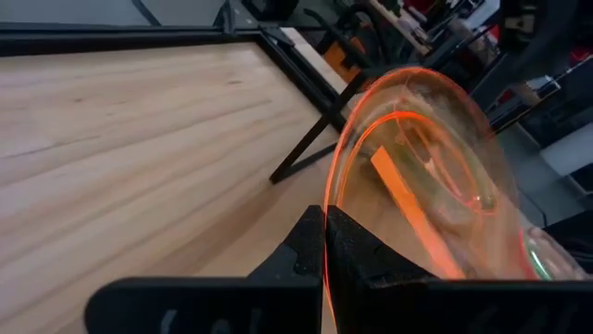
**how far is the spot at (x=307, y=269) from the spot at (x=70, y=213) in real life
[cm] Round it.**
I'd say 26 cm.

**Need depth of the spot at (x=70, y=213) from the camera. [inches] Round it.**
It's about 10 in away.

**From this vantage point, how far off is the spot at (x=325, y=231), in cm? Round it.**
Maybe 9 cm.

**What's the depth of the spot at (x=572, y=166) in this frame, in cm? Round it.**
Roughly 382 cm from the viewpoint.

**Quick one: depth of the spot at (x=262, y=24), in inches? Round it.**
24 in or so.

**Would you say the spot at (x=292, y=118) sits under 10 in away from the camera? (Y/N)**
N

